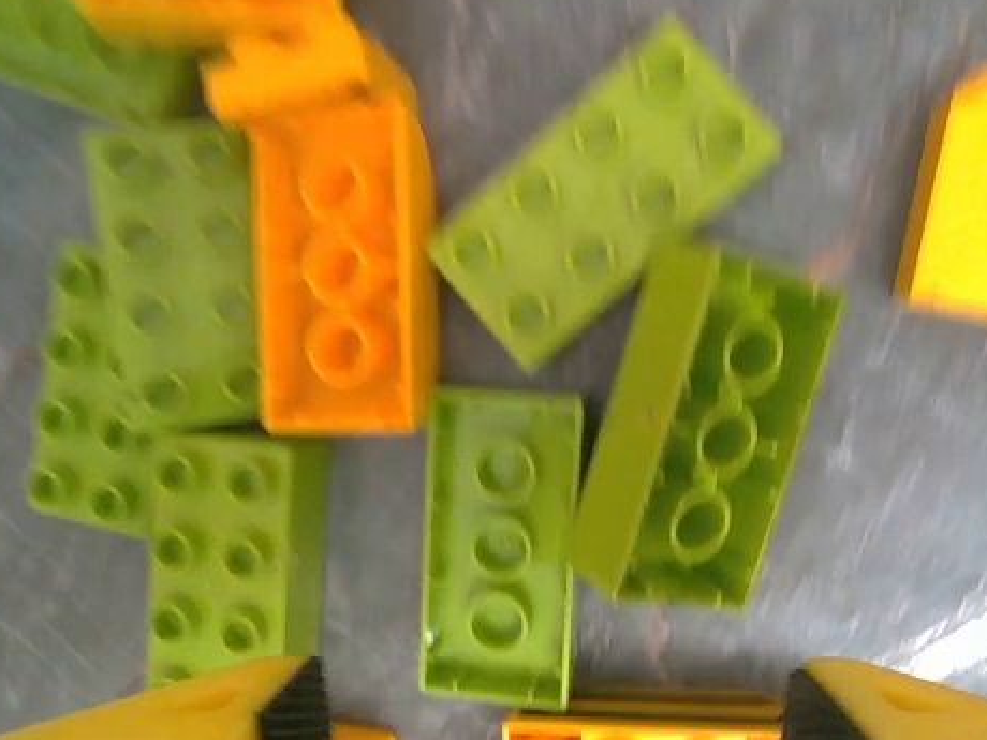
Query: If a bug swapped left and right in a detector, which object would it wrongly call the right one, the long green brick at [664, 140] or the olive-green lego at [505, 447]?
Result: the olive-green lego
Query: In a left-right flipped copy of this picture, which side would the olive-green lego at [505, 447] be on relative to the long green brick at [664, 140], right or left?
Result: right
